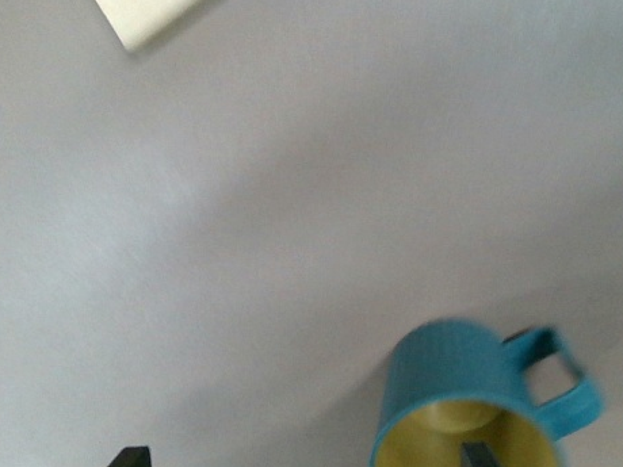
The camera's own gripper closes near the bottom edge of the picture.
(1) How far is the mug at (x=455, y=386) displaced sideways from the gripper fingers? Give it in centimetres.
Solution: Relative to the jaws, the side-to-side position of the mug at (x=455, y=386) is 6.0 cm right.
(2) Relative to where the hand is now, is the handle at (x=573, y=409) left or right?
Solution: Relative to the end effector, the handle at (x=573, y=409) falls on the right.
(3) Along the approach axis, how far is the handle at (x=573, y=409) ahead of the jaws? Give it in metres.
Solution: The axial distance from the jaws to the handle at (x=573, y=409) is 0.090 m.
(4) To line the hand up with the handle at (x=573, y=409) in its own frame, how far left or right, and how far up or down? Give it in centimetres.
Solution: In the tool frame, pointing the fingers straight at the handle at (x=573, y=409) calls for a shift of 12.5 cm right and 2.5 cm down.
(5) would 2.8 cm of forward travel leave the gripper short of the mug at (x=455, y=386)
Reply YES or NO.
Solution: YES.
